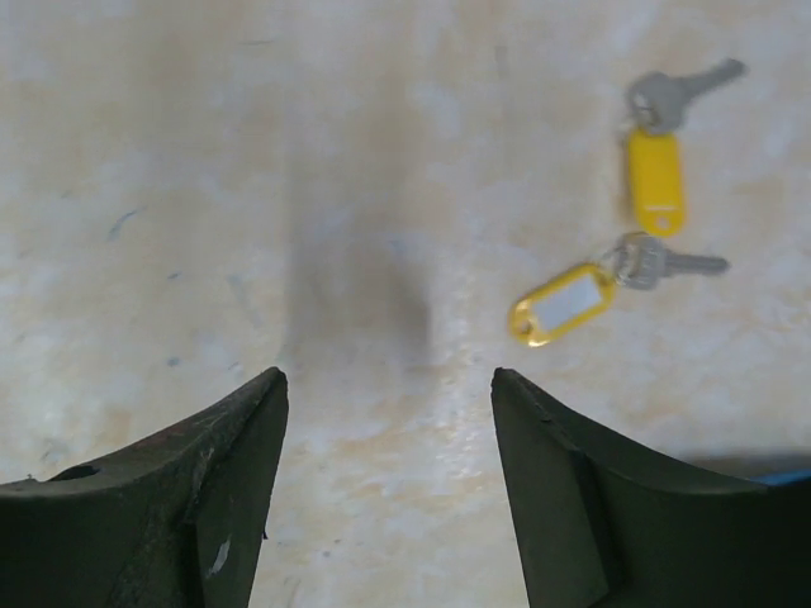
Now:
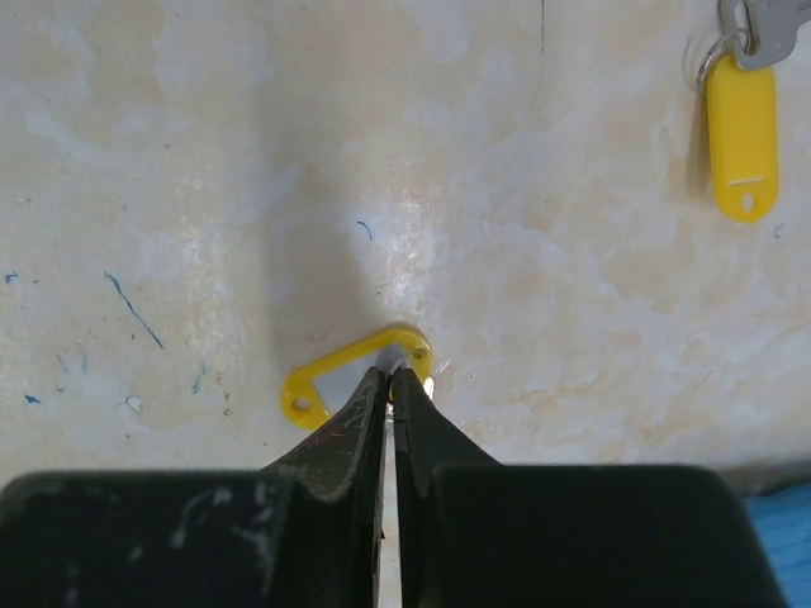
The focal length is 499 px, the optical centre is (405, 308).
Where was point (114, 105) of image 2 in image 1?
[242, 171]
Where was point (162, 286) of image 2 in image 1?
[260, 285]
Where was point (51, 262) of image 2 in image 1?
[194, 268]
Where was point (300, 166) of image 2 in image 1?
[352, 205]
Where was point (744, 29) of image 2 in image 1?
[647, 108]
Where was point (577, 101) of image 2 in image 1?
[534, 159]
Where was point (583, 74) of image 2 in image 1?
[537, 142]
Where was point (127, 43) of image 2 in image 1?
[253, 136]
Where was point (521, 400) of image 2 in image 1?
hidden
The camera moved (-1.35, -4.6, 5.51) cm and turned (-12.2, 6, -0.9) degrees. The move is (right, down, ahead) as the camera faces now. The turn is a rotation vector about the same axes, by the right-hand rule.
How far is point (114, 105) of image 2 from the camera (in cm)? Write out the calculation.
Match in image 1: (242, 171)
Lens distortion: small
With the camera's turn undone = (242, 171) rotated by (12.2, -6, 0.9) degrees = (167, 35)
Parallax in y = 35 - 105 = -70 px
Pixels from centre = 35 - 308 = -273 px
Depth = (focal length × move down - pixels from centre × move ahead) / parallax = (499 × (-4.6) - (-273) × 5.51) / (-70) = (-2295.4 - (-1504.23)) / (-70) = -791.17 / (-70) = 11.3 cm
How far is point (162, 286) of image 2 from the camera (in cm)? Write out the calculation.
Match in image 1: (260, 285)
Lens distortion: small
With the camera's turn undone = (260, 285) rotated by (12.2, -6, 0.9) degrees = (196, 170)
Parallax in y = 170 - 286 = -116 px
Pixels from centre = 170 - 308 = -138 px
Depth = (focal length × move down - pixels from centre × move ahead) / parallax = (499 × (-4.6) - (-138) × 5.51) / (-116) = (-2295.4 - (-760.38)) / (-116) = -1535.02 / (-116) = 13.2 cm
